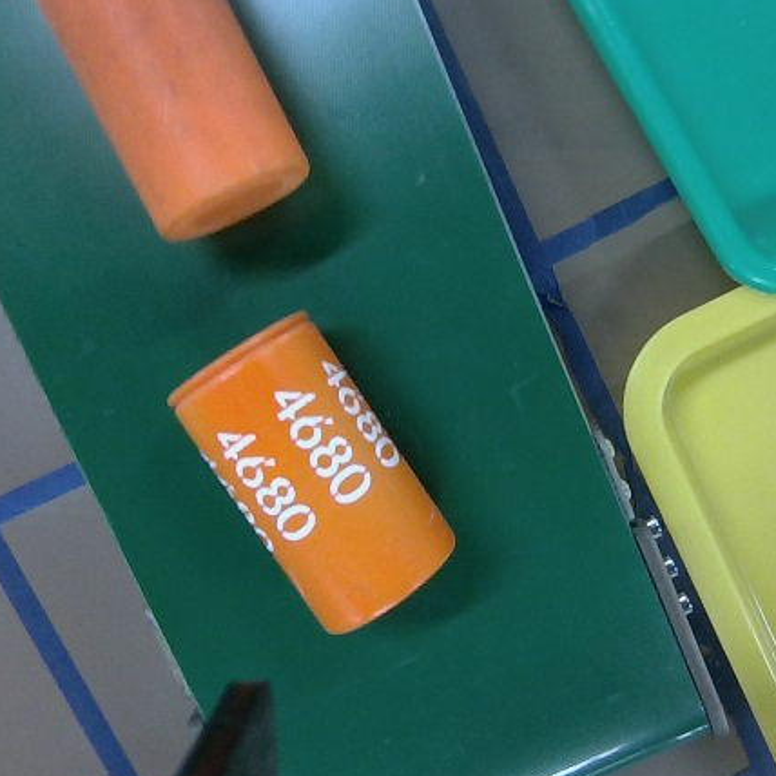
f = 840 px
How far ahead along the tool axis is the orange cylinder @ (151, 37) from the TCP?
A: 13.7 centimetres
B: 7.9 centimetres
B

Find the left/right offset of the orange cylinder @ (151, 37) relative to the tips of the gripper.
A: right 9.4 centimetres
B: left 9.4 centimetres
B

Give the up/down error between the gripper's forward axis and the orange cylinder @ (151, 37), measured in the wrist camera view.
A: down 14.4 centimetres
B: up 14.4 centimetres
B

